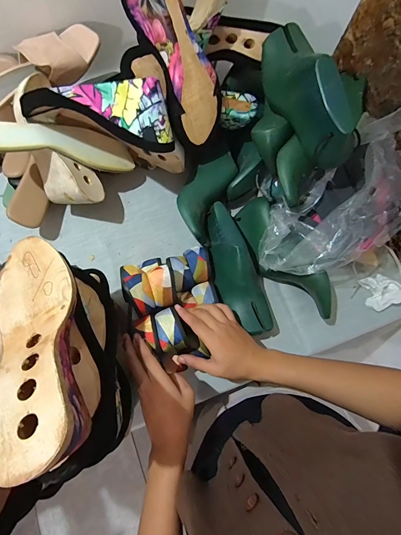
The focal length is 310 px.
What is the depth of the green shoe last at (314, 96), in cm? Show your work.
Endpoints: (267, 37), (352, 151)
Physical size ≈ 20.0 cm
Size in pixels = √((352 - 267)² + (151 - 37)²) = 142 px
Depth = focal length · physical size / size in pixels = 310 · 20.0 / 142 = 43.7 cm
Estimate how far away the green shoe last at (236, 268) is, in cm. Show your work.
Endpoints: (213, 204), (260, 335)
Physical size ≈ 23.0 cm
Size in pixels = √((260 - 213)² + (335 - 204)²) = 139 px
Depth = focal length · physical size / size in pixels = 310 · 23.0 / 139 = 51.3 cm
